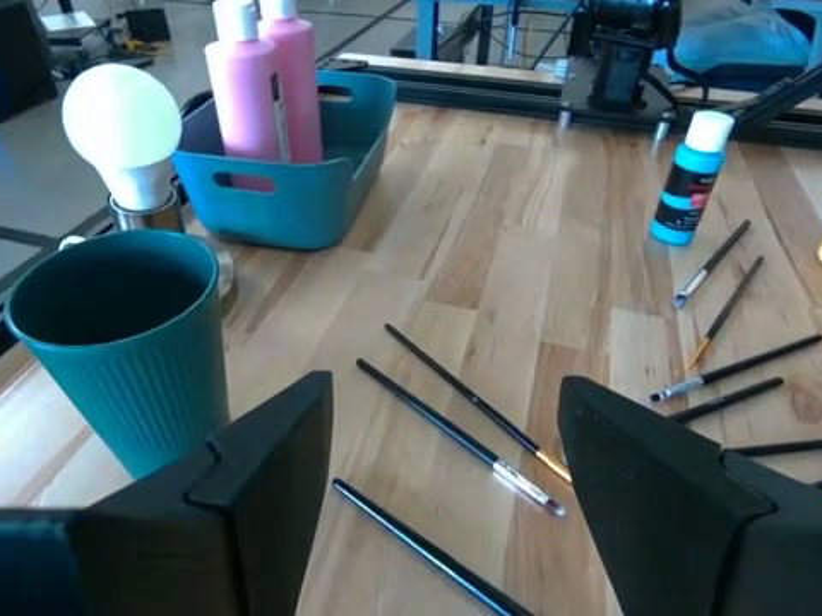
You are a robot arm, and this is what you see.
If the pink paint bottle at (247, 91) is nudged a bit to the right in the camera view, does the horizontal gap between it and the teal cup shrink?
[A] yes [B] no
-> [B] no
If you rotated the image a full 360 degrees, which side of the pink paint bottle at (247, 91) would the light bulb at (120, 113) be on, right or left?
[A] right [B] left
-> [B] left
If this image were rotated 180 degrees, which side of the gripper would the light bulb be on, left or right?
[A] left [B] right
-> [B] right
Printing this photo line by line beginning at the top, would the pink paint bottle at (247, 91) start printing earlier than the teal cup?
[A] no [B] yes
-> [B] yes
Should an alarm that triggers when the teal cup is left of the gripper in the camera view stay silent?
[A] yes [B] no
-> [B] no
